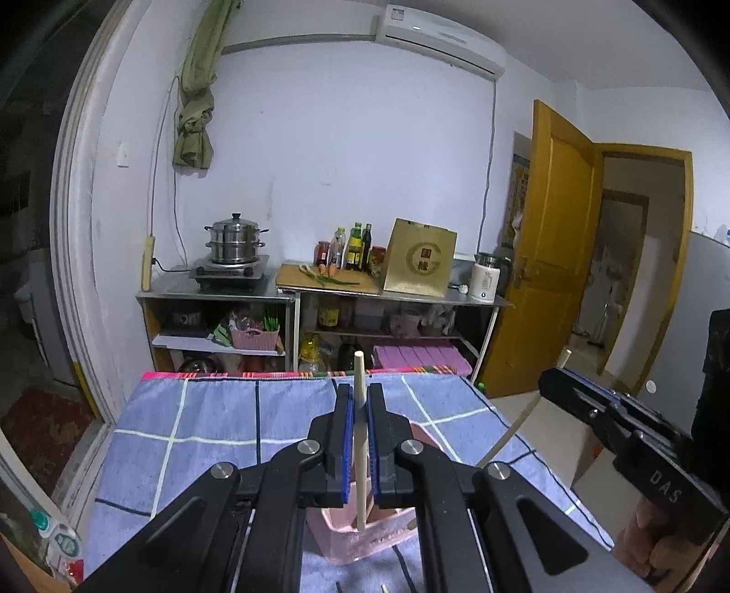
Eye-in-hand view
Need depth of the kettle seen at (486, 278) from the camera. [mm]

1274 mm

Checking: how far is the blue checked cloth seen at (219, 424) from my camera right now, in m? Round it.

0.42 m

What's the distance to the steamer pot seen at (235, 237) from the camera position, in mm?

1113 mm

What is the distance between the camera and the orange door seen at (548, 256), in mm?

1380 mm

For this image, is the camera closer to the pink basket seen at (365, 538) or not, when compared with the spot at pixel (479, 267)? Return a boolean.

True

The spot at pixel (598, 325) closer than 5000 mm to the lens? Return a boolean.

True

